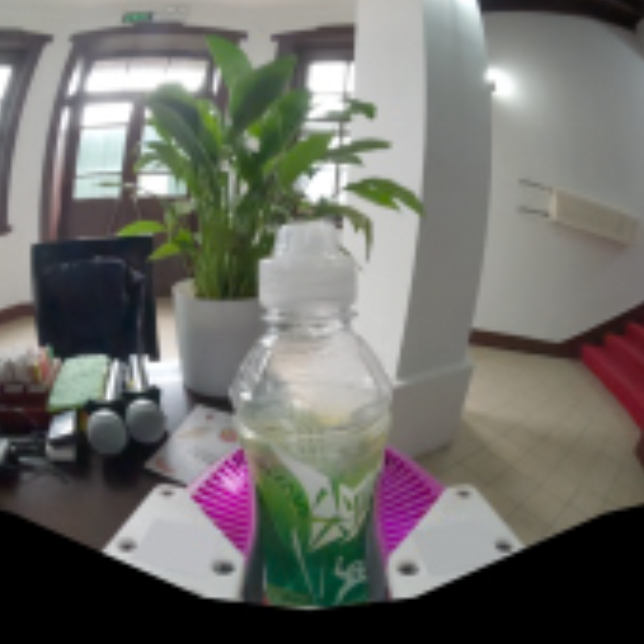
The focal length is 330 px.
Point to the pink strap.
not visible
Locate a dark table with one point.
<81, 493>
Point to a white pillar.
<421, 169>
